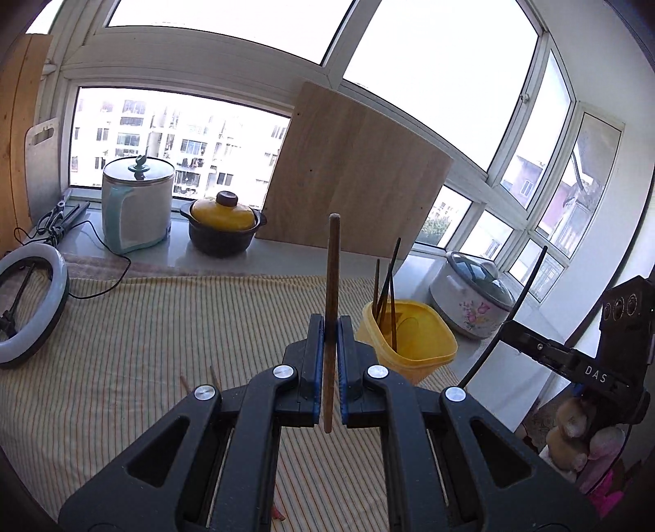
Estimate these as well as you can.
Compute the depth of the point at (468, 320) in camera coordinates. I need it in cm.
57.8 centimetres

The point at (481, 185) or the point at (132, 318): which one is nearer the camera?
the point at (132, 318)

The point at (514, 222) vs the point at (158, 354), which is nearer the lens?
the point at (158, 354)

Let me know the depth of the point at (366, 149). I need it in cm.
61.2 centimetres

